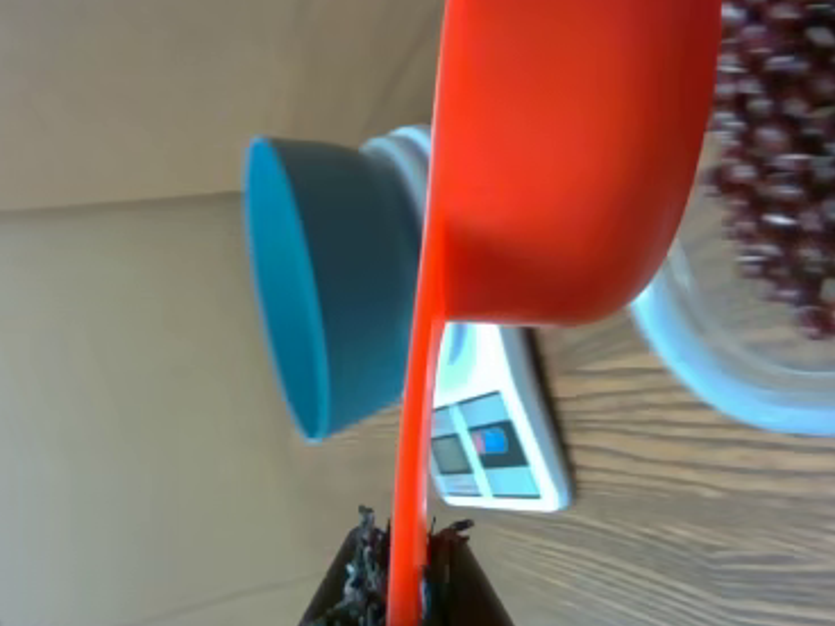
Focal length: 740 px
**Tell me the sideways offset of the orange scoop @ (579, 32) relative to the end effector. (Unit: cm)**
right 1.8 cm

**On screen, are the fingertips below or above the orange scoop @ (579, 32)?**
below

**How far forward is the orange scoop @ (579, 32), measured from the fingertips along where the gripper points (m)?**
0.020 m

